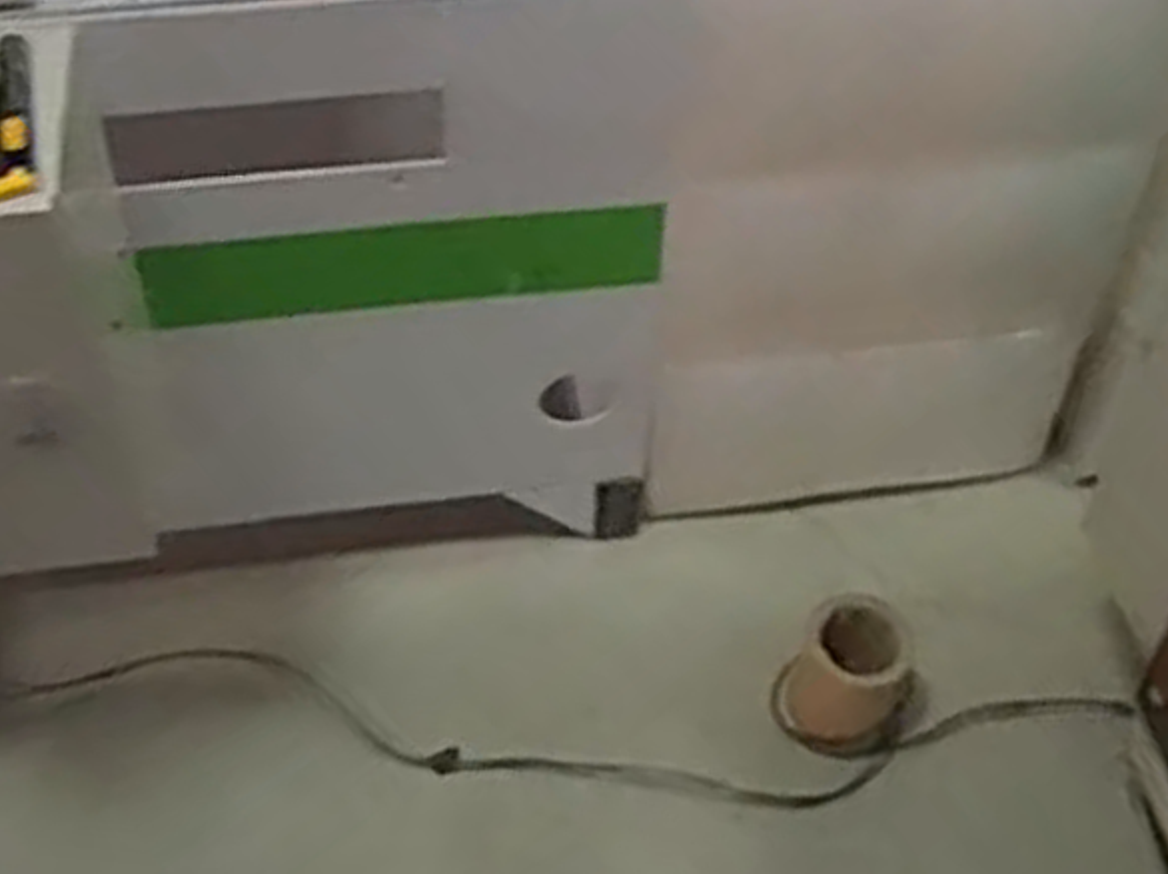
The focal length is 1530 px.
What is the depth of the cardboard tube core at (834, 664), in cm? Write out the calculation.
Endpoints: (845, 594), (844, 754)
True span ~ 15.4 cm
Span in the image = sqrt((845 - 844)**2 + (754 - 594)**2) = 160 px
Distance from the camera = focal length * true span / span in the image = 1530 * 15.4 / 160 = 147.3 cm
